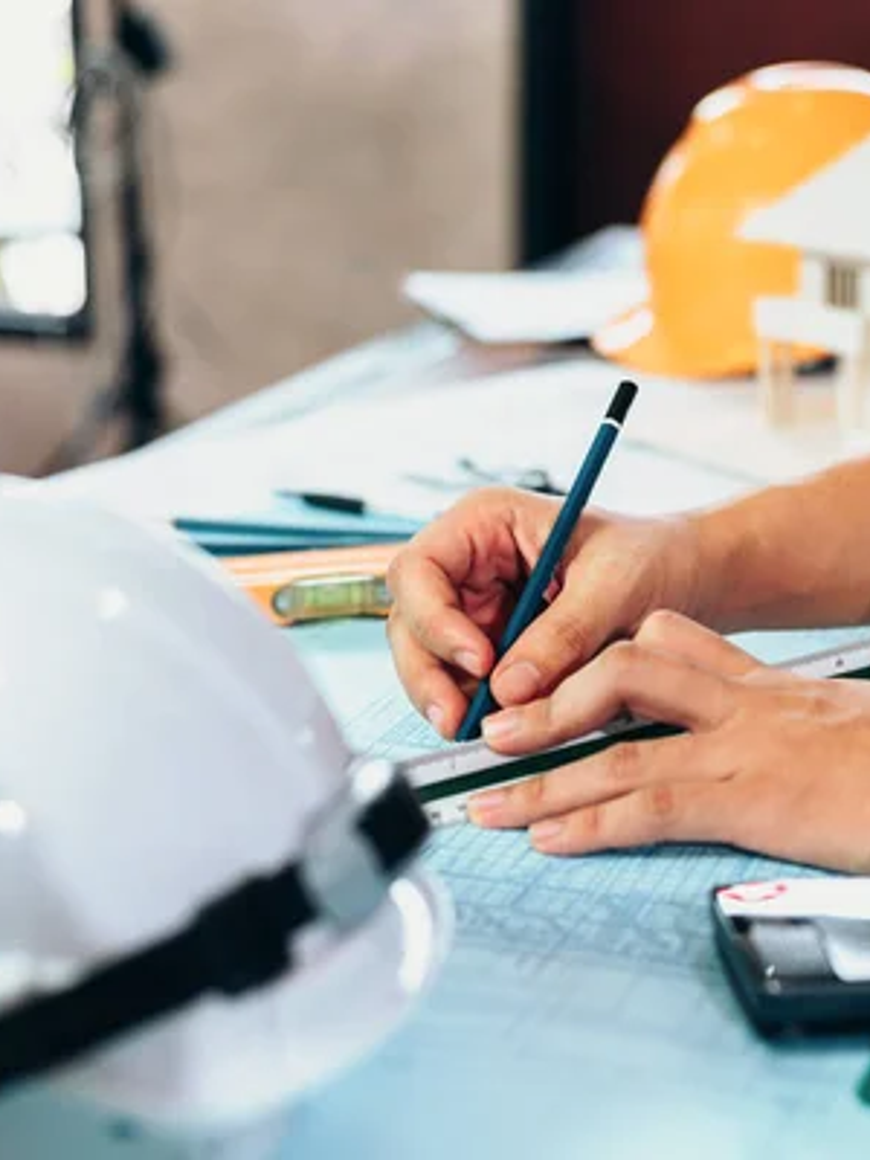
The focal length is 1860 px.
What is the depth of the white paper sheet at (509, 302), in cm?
186.3
